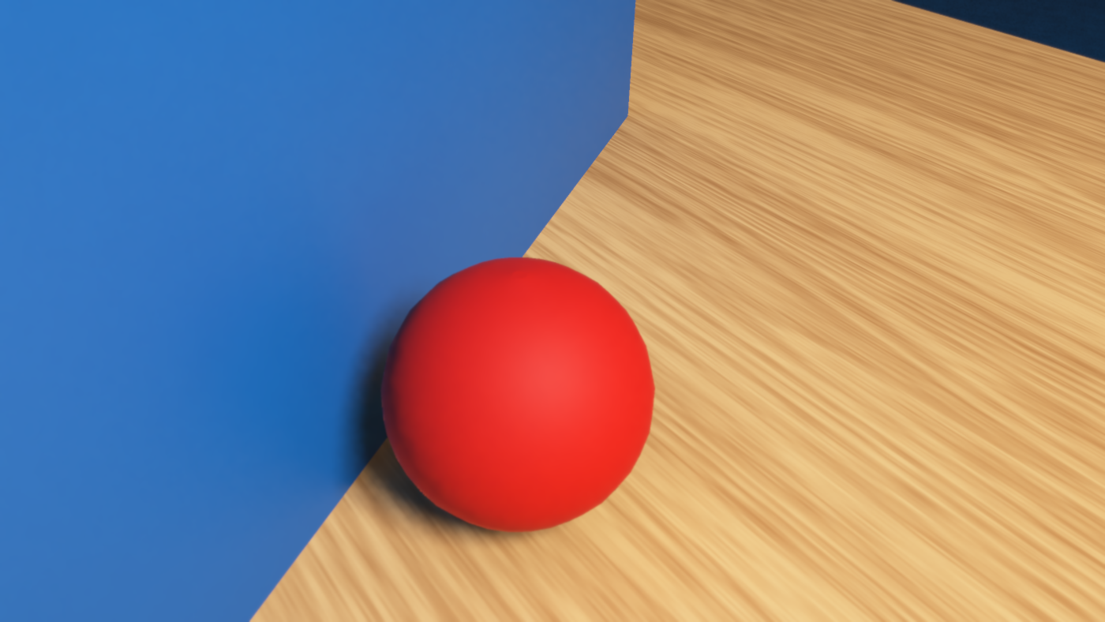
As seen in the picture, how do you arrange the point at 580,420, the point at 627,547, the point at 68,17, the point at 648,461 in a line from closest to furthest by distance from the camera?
1. the point at 68,17
2. the point at 580,420
3. the point at 627,547
4. the point at 648,461

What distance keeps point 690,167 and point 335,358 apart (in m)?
0.18

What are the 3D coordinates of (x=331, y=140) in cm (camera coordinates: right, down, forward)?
(-3.6, -2.8, 16.6)

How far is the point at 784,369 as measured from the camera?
0.777ft

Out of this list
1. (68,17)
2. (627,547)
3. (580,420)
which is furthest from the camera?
(627,547)

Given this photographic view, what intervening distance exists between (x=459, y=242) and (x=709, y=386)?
0.07 metres

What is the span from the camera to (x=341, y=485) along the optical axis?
0.19 m

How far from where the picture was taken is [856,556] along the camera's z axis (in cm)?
18.6

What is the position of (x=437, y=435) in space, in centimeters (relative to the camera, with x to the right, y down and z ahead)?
(-1.9, 2.0, 16.4)

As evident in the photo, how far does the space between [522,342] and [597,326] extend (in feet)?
0.04

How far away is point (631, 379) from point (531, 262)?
0.03 meters

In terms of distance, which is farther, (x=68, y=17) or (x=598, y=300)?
(x=598, y=300)

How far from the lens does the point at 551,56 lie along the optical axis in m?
0.27

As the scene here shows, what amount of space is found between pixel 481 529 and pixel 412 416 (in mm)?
34

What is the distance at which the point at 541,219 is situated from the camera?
29.1cm

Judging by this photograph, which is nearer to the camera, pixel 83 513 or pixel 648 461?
pixel 83 513

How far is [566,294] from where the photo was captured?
17.0cm

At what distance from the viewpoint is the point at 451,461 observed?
0.538 feet

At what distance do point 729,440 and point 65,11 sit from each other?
0.15 m

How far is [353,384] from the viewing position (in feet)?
0.63

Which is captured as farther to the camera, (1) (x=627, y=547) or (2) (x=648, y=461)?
(2) (x=648, y=461)

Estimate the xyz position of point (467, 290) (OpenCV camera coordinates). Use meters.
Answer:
(-0.014, -0.004, 0.170)

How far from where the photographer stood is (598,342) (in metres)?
0.17
